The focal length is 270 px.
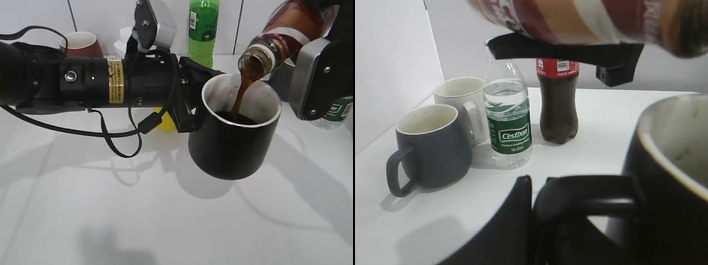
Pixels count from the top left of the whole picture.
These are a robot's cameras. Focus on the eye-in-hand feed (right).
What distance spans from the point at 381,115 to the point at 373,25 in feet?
0.516

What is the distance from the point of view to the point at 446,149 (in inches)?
13.38

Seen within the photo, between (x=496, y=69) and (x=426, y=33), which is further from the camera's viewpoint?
(x=426, y=33)

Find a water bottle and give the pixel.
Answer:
(507, 121)

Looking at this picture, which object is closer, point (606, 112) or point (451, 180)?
point (451, 180)

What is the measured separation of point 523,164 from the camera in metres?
0.388

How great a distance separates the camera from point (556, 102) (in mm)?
400

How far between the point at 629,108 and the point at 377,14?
48.9 centimetres

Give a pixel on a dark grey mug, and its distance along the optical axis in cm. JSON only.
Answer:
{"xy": [433, 147], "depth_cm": 32.9}

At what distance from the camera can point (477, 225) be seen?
0.998 ft

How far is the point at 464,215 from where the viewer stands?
1.042 ft

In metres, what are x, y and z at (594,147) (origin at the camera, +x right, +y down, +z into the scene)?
(0.096, 0.038, 0.417)

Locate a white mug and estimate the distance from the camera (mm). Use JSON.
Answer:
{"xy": [462, 102], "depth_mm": 407}

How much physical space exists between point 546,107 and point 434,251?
237 mm

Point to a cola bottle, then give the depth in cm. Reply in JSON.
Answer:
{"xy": [558, 99], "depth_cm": 39.7}

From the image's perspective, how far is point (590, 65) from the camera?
61.1cm

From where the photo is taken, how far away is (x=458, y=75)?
0.690m

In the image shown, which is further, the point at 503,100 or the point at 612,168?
the point at 612,168

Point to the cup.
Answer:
[677,182]

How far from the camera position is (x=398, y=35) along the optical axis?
0.537m

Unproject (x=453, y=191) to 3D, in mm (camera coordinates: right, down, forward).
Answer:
(-102, 89, 354)

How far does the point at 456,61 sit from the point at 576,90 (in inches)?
11.95
